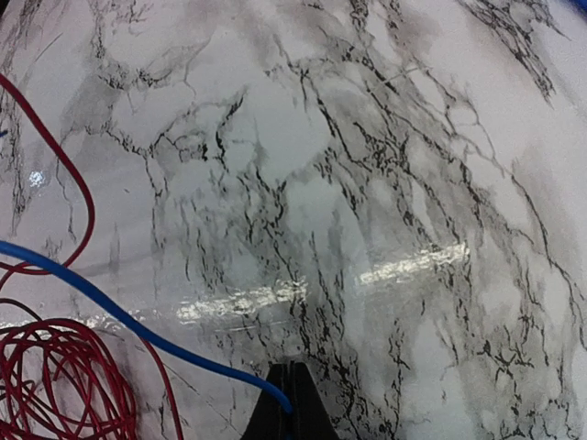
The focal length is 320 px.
| depth to the spot at (423, 412) | 86 mm |
| depth to the spot at (508, 269) | 91 mm |
| depth to the spot at (223, 143) | 115 mm |
| depth to the red coil @ (55, 380) | 107 mm |
| depth to the spot at (410, 307) | 94 mm |
| depth to the spot at (250, 166) | 111 mm |
